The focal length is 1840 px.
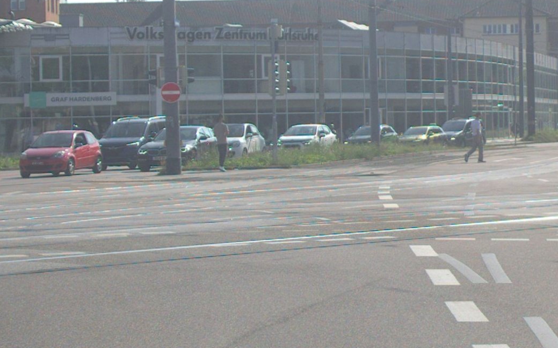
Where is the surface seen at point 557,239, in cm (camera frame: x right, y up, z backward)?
(339, -80, -2233)

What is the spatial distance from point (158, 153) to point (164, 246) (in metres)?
38.3

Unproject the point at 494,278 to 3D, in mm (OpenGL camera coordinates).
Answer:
(2086, -1002, -17776)

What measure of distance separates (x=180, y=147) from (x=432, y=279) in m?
43.1

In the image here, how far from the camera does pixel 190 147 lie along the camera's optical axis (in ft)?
179

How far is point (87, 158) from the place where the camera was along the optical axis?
58.6m

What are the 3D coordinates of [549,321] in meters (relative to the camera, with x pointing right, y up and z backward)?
(2.13, -1.15, -14.45)

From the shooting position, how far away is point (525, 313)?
49.3ft

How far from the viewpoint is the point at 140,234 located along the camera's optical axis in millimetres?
24607

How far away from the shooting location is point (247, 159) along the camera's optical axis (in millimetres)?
59038

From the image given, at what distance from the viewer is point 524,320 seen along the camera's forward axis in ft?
47.7

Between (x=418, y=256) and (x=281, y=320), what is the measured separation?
5.74 metres

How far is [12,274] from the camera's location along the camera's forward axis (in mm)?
18485

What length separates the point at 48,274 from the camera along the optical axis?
722 inches

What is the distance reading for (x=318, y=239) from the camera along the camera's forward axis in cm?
2272
